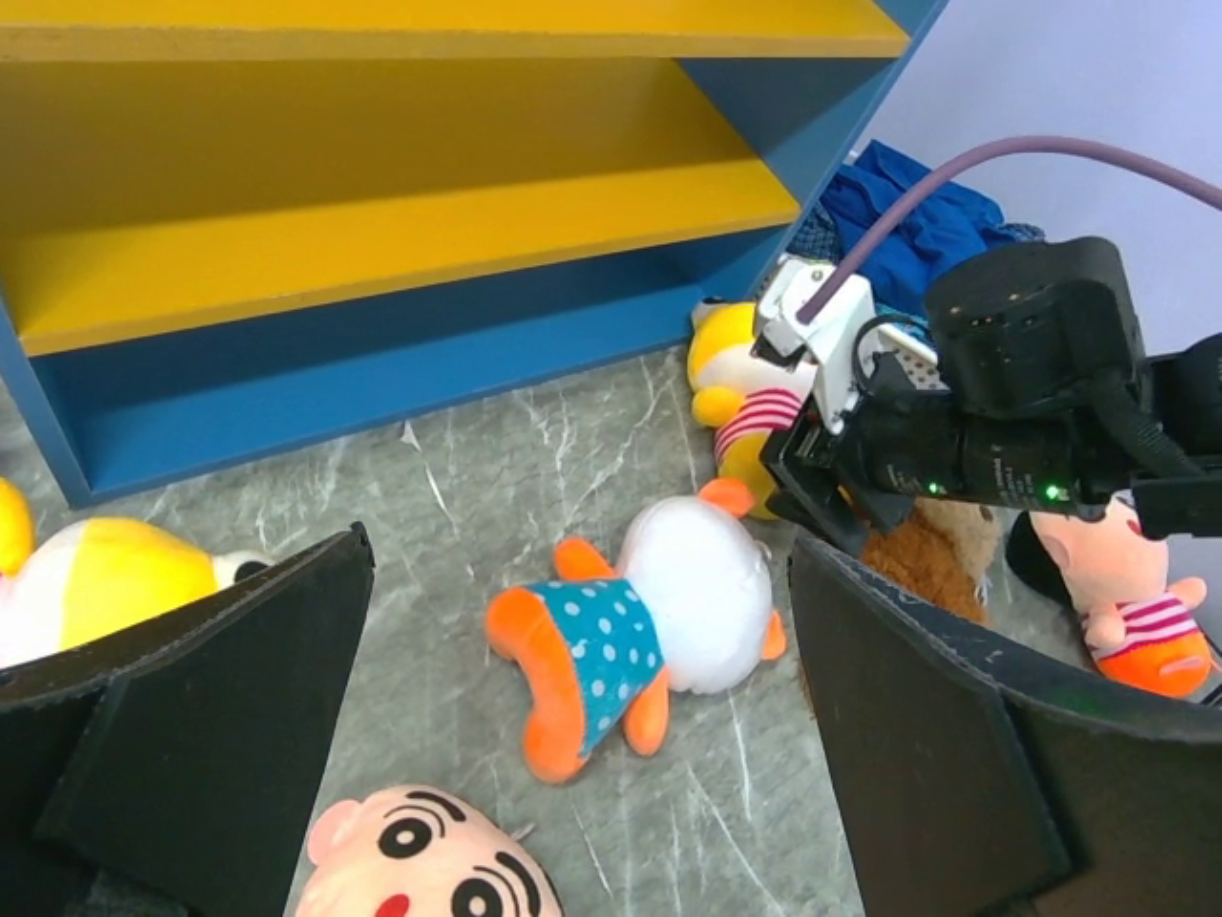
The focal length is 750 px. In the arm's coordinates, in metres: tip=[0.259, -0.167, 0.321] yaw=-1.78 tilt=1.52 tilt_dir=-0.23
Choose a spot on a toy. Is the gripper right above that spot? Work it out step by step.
Toy: at (680, 619)
Spot straight below the gripper: (421, 802)
Offset right in the image ≈ 0.128 m
Offset up in the image ≈ 0.107 m
Image right, in the arm's axes = (cos(yaw), sin(yaw)) = (cos(-1.78), sin(-1.78)) = (-0.208, -0.978)
Image up, in the arm's axes = (-sin(yaw), cos(yaw)) = (0.978, -0.208)
Move = offset right · image right + offset up · image up = 0.128 · (-0.208, -0.978) + 0.107 · (0.978, -0.208) = (0.078, -0.147) m
Target = tip + move = (0.259, -0.167) + (0.078, -0.147) = (0.337, -0.314) m
Distance to move = √(0.078² + (-0.147)²) = 0.166 m
Lined up (within 0.02 m)? 0.166 ≥ 0.02, so no
